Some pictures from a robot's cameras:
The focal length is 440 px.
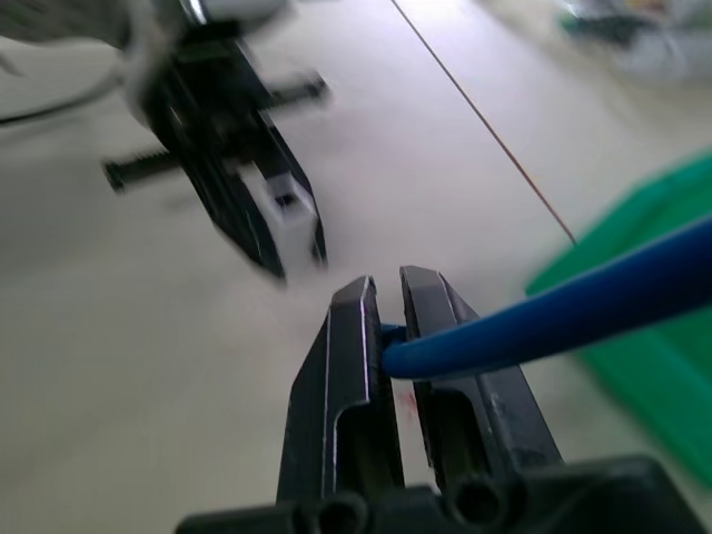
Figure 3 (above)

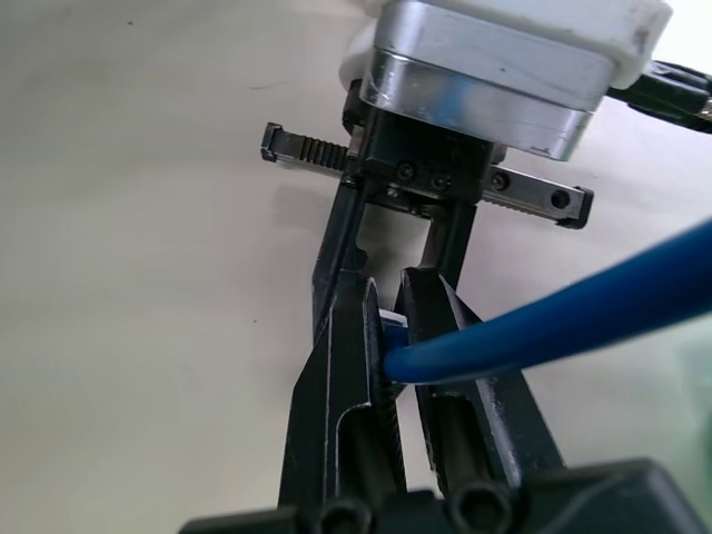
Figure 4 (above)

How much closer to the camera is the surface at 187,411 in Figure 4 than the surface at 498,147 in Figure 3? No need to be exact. 16 cm
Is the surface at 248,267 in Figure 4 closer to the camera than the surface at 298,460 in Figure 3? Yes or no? no
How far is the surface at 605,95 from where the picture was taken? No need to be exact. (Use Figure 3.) about 40 cm
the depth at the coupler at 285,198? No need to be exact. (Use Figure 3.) about 19 cm
